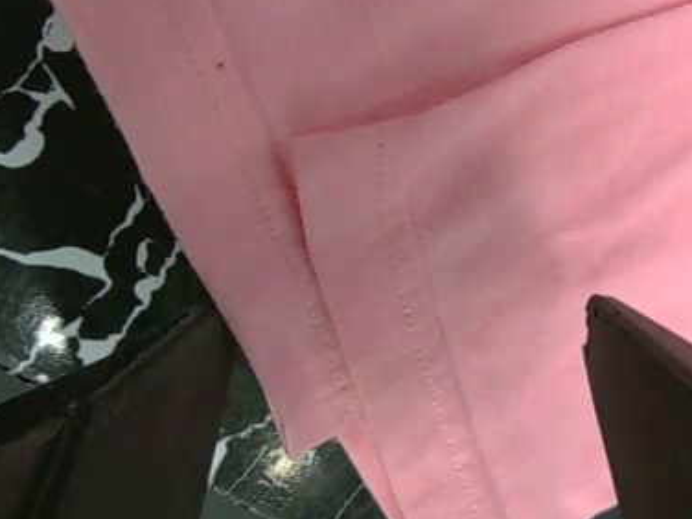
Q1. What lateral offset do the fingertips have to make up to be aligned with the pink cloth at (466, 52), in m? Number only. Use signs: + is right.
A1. 0.013

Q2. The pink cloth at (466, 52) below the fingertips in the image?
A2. no

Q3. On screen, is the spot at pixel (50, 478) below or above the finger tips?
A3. below

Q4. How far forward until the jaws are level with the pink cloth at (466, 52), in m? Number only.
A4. 0.039

